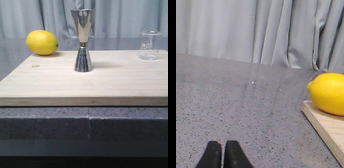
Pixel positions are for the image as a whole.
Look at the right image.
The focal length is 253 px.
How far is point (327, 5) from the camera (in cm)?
69.8
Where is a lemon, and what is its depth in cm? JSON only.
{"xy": [340, 94], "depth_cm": 37.4}
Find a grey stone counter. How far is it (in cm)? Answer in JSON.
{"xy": [188, 112], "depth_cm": 38.3}
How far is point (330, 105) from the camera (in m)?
0.38
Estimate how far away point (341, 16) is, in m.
0.73
